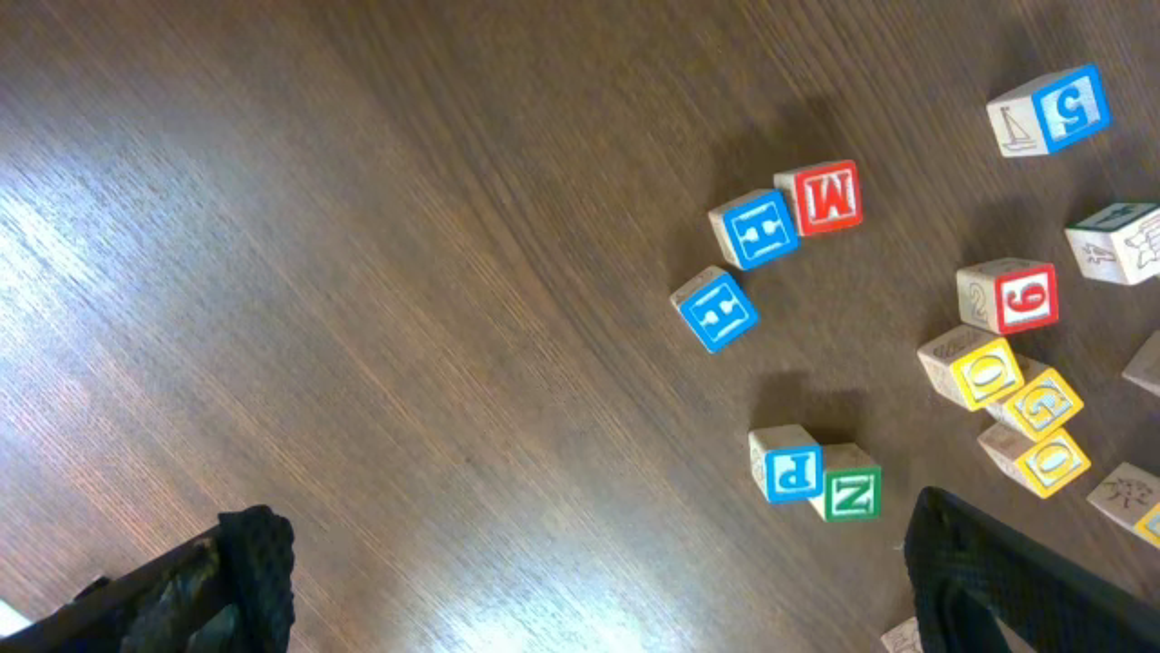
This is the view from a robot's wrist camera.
[request] 2 cm wide hole, the red-faced cube at column 820, row 187 pass or not
Yes or no?
[reply] No.
[request] Width of the green-faced cube at column 847, row 501 please.
[reply] 3.1 cm.
[request] In the real world, how wide is the blue-faced cube at column 715, row 307?
[reply] 3.0 cm.
